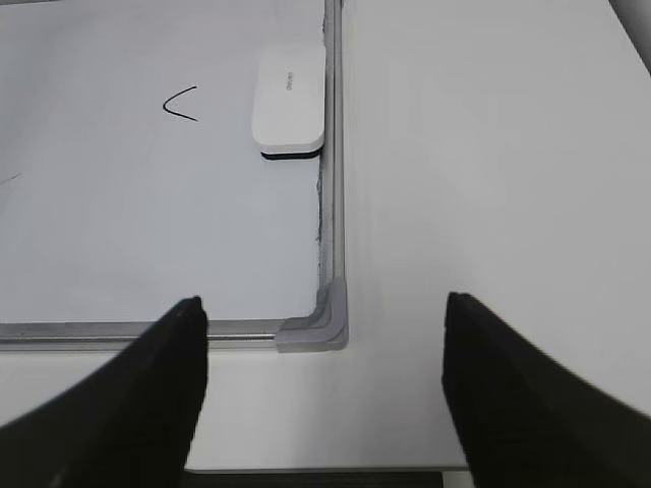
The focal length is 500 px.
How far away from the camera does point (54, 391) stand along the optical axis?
33.0 centimetres

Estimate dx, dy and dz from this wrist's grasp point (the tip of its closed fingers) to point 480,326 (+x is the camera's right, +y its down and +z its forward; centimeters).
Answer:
(3.2, -0.5, -2.0)

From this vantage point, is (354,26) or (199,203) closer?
(199,203)

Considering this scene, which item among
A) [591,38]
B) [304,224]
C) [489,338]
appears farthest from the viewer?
[591,38]

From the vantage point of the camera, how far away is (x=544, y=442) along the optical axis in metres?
0.07

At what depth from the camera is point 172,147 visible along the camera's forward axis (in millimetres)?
443

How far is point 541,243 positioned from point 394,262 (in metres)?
0.11

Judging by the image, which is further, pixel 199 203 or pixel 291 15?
pixel 291 15

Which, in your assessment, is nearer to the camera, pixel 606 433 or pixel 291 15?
pixel 606 433

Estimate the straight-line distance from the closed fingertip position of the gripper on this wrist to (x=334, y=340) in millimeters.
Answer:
210

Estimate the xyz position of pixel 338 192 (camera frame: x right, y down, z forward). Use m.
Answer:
(0.008, -0.026, 0.397)

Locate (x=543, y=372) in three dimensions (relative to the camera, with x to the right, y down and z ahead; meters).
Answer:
(0.037, 0.025, 0.085)

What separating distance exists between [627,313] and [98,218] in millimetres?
395

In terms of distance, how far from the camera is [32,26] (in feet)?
1.86

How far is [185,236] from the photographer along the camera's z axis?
15.25 inches

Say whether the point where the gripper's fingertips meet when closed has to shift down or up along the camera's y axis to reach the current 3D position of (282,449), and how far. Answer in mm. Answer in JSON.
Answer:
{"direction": "down", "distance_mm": 109}

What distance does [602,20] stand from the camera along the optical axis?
510mm

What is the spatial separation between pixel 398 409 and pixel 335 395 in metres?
0.04

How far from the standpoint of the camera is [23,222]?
0.41m

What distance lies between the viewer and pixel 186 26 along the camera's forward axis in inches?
21.58

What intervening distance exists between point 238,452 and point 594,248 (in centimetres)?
28.1

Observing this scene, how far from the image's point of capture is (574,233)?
0.37 meters

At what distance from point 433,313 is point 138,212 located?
244mm

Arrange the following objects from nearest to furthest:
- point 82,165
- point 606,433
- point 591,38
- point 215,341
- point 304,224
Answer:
1. point 606,433
2. point 215,341
3. point 304,224
4. point 82,165
5. point 591,38

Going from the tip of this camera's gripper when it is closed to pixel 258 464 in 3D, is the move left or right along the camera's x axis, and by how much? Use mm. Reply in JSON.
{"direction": "left", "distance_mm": 40}

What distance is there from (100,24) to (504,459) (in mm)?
611

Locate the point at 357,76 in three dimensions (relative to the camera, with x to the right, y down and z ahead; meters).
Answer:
(0.029, -0.146, 0.489)
